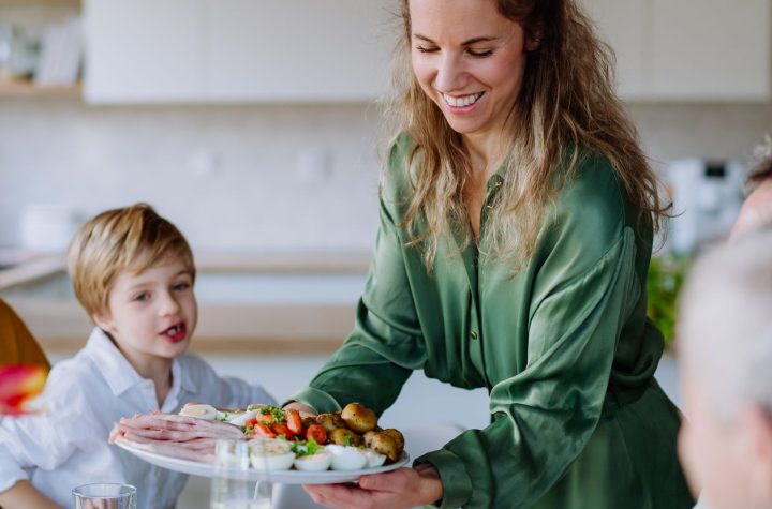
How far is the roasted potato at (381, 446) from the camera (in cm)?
148.7
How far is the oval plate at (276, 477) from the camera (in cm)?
137.5
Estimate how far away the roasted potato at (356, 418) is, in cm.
155.8
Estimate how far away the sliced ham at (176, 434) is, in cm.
146.3
